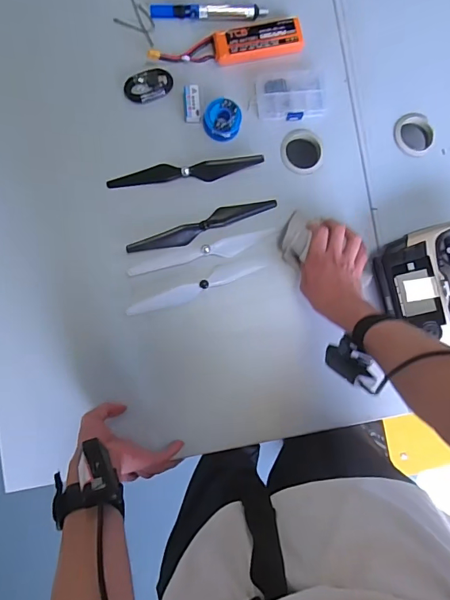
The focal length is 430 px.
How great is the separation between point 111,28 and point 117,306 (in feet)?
1.37

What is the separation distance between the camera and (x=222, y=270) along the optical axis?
0.65 m

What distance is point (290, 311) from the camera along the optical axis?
66.4cm

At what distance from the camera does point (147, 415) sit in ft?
2.10

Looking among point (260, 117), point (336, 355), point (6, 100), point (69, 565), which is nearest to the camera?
point (69, 565)

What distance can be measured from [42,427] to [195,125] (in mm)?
514

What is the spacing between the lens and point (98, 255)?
615mm

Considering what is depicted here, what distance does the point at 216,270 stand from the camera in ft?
2.12

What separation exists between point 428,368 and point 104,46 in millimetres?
623

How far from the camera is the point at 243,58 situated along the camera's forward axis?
0.65m

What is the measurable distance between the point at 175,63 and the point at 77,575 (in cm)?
66.3

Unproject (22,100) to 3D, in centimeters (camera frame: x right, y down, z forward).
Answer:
(-28.4, -27.9, 60.1)

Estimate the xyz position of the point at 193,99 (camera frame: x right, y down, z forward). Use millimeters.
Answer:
(-47, -298, 637)

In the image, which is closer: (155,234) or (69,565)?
(69,565)

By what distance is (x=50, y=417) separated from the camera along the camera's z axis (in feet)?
2.19

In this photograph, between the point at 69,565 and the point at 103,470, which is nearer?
the point at 69,565

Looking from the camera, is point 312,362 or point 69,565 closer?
point 69,565

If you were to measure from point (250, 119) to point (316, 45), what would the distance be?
0.538 ft

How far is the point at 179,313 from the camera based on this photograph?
2.119ft

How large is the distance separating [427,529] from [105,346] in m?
0.46

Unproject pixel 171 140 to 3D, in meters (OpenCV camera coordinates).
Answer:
(-0.081, -0.241, 0.650)

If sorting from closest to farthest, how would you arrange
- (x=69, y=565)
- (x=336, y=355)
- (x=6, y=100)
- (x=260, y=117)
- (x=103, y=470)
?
(x=69, y=565) < (x=103, y=470) < (x=336, y=355) < (x=6, y=100) < (x=260, y=117)

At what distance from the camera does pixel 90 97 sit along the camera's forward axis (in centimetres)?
63.5
